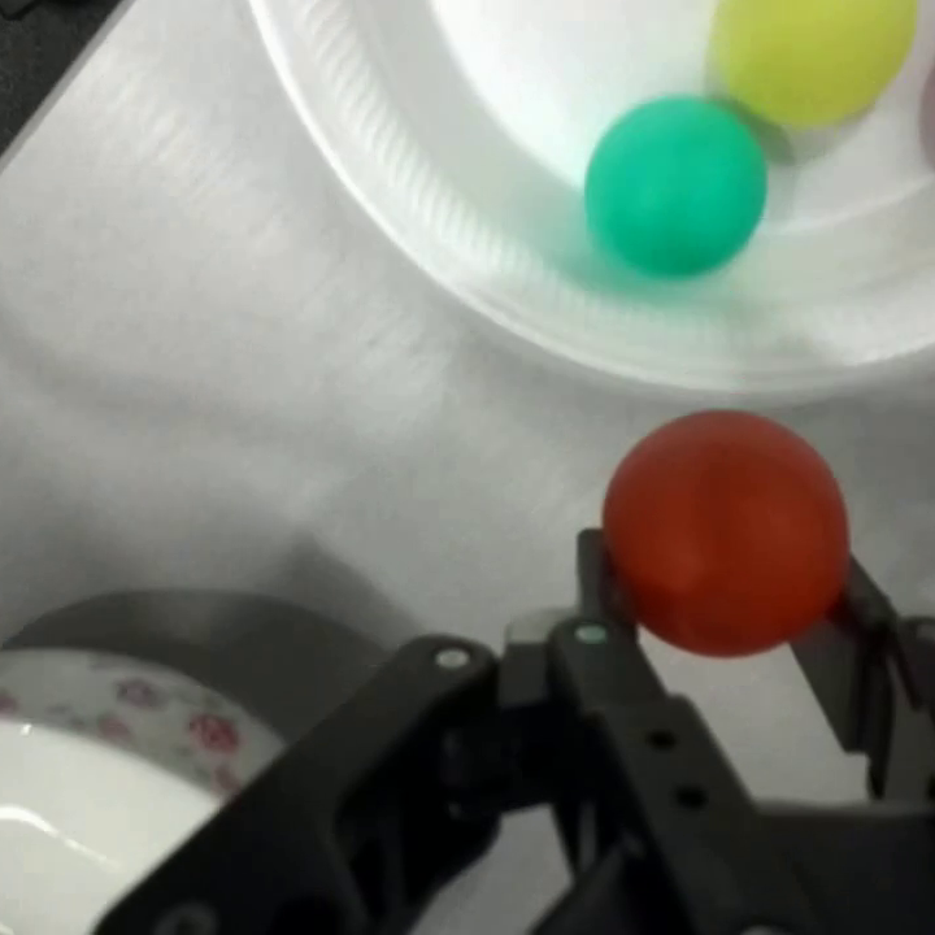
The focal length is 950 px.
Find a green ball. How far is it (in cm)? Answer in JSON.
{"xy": [674, 187], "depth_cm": 19.5}
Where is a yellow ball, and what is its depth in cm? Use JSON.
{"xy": [814, 60], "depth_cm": 18.7}
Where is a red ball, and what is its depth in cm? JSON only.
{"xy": [727, 533], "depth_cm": 14.4}
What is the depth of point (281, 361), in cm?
25.9
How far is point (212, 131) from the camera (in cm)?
23.0
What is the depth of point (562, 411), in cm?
26.2
